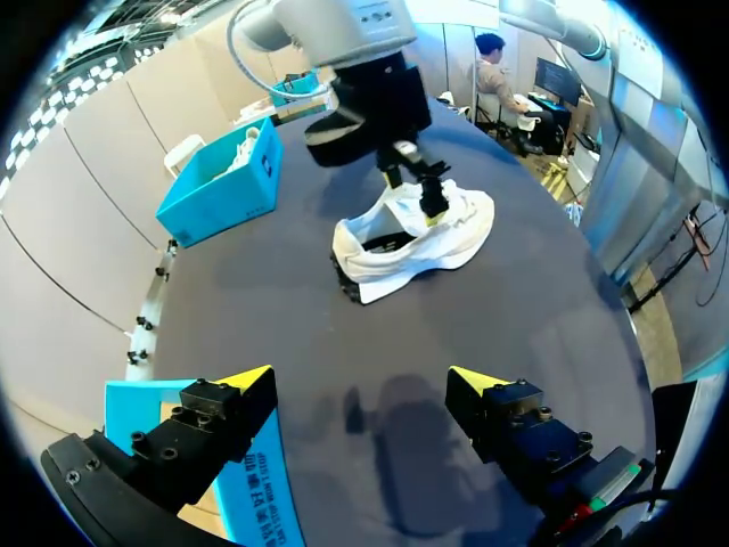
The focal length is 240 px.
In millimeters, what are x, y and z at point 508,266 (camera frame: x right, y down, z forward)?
(243, -22, 347)

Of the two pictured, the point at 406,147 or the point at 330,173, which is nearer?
the point at 406,147

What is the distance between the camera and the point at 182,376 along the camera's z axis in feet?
1.11

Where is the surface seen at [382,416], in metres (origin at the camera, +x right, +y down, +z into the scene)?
(0.025, 0.174, 0.271)

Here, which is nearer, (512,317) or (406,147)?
(406,147)

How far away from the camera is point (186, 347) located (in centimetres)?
37.2

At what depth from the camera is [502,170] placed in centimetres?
47.6

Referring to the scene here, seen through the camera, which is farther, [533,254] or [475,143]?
[475,143]

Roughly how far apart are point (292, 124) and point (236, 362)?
0.95m

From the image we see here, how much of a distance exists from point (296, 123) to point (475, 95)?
1.57 m

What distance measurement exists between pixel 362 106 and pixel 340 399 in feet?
1.07

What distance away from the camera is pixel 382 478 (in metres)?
0.23

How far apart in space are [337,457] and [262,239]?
429 millimetres

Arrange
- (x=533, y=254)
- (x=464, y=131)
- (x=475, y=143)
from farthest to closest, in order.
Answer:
(x=464, y=131) > (x=475, y=143) > (x=533, y=254)

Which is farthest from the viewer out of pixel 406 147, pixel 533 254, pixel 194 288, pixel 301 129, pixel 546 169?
pixel 546 169

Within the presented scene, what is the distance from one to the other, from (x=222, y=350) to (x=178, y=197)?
48.8 cm

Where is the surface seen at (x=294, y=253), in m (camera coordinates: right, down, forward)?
(-0.127, -0.049, 0.439)

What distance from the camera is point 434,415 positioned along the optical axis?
0.852ft

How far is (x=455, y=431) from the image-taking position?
0.797 feet

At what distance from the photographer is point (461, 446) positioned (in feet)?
0.76

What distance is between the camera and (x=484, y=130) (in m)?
1.78

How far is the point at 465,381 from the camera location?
0.309 ft

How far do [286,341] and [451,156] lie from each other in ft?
1.85
